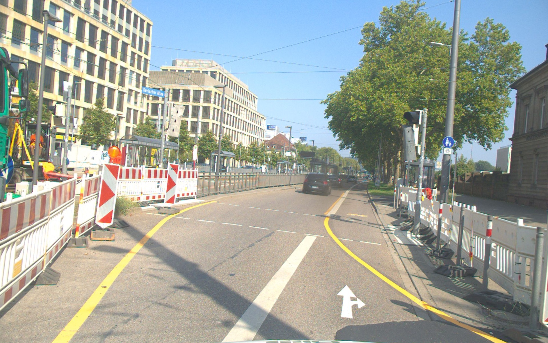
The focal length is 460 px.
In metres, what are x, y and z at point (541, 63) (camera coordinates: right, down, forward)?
(18.74, -7.14, 32.82)

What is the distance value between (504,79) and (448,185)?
76.3 ft

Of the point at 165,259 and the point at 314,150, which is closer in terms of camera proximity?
the point at 165,259

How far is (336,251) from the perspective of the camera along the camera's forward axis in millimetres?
8250

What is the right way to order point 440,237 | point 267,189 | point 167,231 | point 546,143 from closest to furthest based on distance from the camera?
point 167,231 < point 440,237 < point 267,189 < point 546,143

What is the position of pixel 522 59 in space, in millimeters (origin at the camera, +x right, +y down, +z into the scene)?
(22384, -9527, 42273)

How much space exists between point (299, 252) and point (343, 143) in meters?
67.6

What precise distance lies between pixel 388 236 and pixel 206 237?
15.4 feet

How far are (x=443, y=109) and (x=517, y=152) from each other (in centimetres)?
673

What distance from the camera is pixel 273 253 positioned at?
7.50 m

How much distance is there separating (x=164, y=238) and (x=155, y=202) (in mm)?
4989

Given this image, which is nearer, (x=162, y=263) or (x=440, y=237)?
(x=162, y=263)

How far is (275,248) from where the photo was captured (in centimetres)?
803

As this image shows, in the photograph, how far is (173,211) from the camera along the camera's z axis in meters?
11.7

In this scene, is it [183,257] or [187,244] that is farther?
[187,244]

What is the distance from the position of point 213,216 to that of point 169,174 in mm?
2111

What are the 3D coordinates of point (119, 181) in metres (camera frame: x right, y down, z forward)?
(-2.88, 0.23, 8.36)

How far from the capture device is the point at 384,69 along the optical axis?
135ft

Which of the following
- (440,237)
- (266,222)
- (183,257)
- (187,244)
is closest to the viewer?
(183,257)

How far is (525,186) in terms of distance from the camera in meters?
35.4

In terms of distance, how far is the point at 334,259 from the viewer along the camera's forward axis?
7536mm

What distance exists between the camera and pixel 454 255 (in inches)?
351

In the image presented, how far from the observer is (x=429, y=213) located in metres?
14.4
